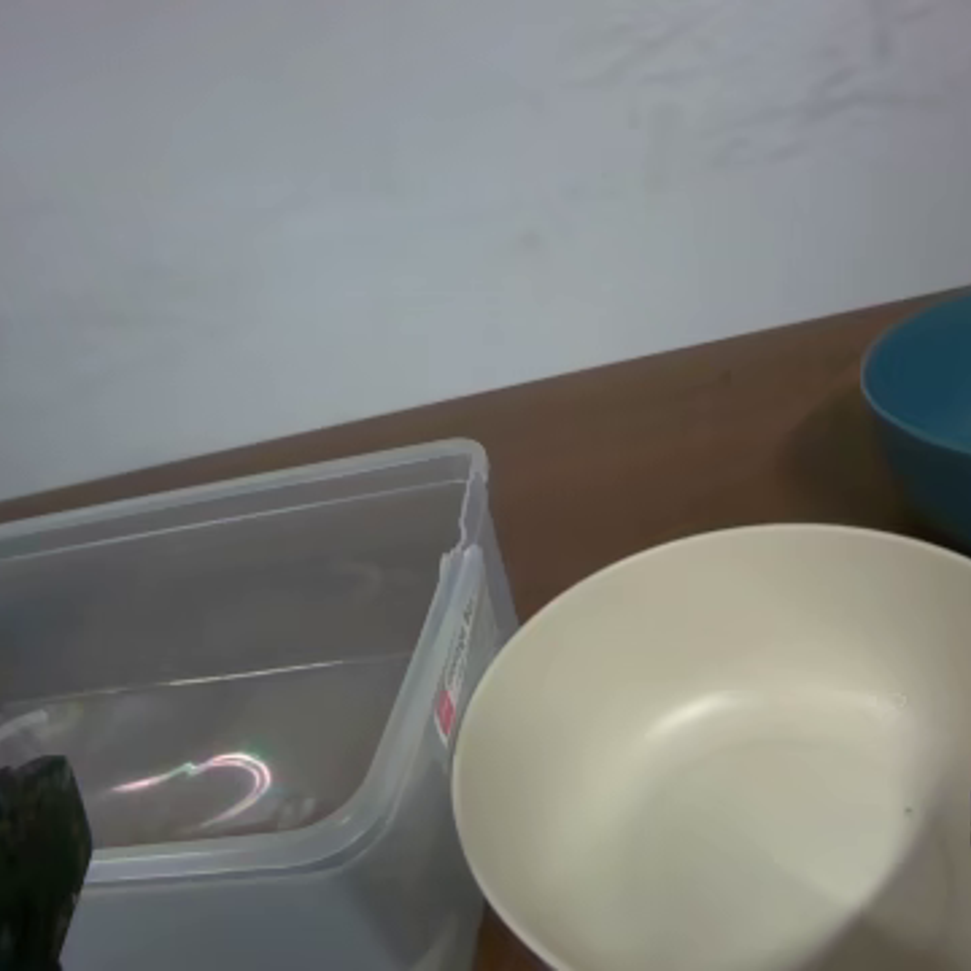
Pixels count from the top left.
1. fingertips to the container at 225,637, forward component along the gripper's pointing direction only? No need to be exact.
0.27 meters more.
2. Is the container at 225,637 left or right of the gripper, and by how much? No need to be exact.
Best guess: 0.14 meters left.
